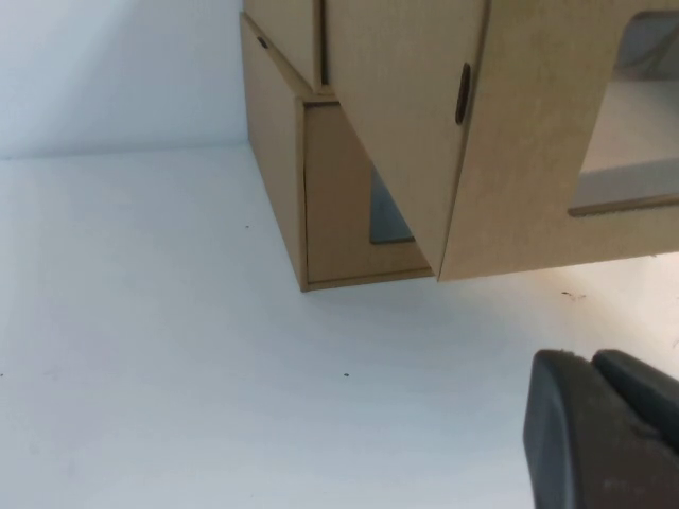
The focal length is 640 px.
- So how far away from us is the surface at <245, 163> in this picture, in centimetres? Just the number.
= 65.6
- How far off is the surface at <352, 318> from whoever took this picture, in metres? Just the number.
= 0.425
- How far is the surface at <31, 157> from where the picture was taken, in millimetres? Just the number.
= 642
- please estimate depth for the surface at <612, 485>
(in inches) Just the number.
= 2.9
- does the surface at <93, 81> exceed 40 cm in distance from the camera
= yes
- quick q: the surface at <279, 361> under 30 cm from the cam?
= no
